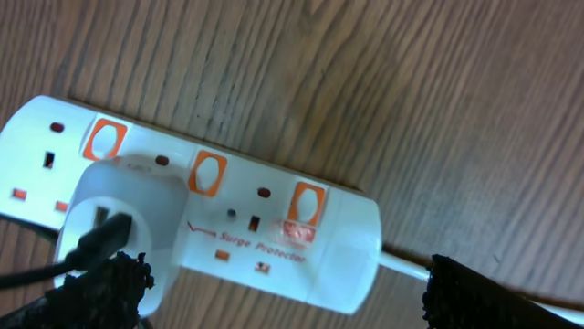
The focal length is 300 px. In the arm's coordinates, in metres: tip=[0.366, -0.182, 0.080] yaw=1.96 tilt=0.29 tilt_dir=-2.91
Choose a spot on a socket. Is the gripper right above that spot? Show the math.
Socket: pixel (228, 219)
Spot straight below the gripper: (284, 214)
Offset right in the picture: about -0.028 m
Offset up in the picture: about -0.003 m
Picture right, in the arm's axes = (cos(yaw), sin(yaw)) = (cos(1.96), sin(1.96)) = (-0.379, 0.925)
Picture up, in the arm's axes = (-sin(yaw), cos(yaw)) = (-0.925, -0.379)
Move = offset right * picture right + offset up * picture up = -0.028 * (-0.379, 0.925) + (-0.003) * (-0.925, -0.379) = (0.013, -0.025) m
Goal = tip + move = (0.366, -0.182) + (0.013, -0.025) = (0.379, -0.207) m
Length of the move = sqrt(0.013^2 + (-0.025)^2) = 0.028 m
Lined up (within 0.02 m)? 0.028 >= 0.02, so no
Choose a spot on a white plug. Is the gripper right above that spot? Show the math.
White plug: pixel (119, 210)
Spot straight below the gripper: (284, 214)
Offset right in the picture: about -0.066 m
Offset up in the picture: about 0.012 m
Picture right, in the arm's axes = (cos(yaw), sin(yaw)) = (cos(1.96), sin(1.96)) = (-0.379, 0.925)
Picture up, in the arm's axes = (-sin(yaw), cos(yaw)) = (-0.925, -0.379)
Move = offset right * picture right + offset up * picture up = -0.066 * (-0.379, 0.925) + 0.012 * (-0.925, -0.379) = (0.014, -0.066) m
Goal = tip + move = (0.366, -0.182) + (0.014, -0.066) = (0.380, -0.248) m
Length of the move = sqrt(0.014^2 + (-0.066)^2) = 0.067 m
Lined up (within 0.02 m)? 0.067 >= 0.02, so no
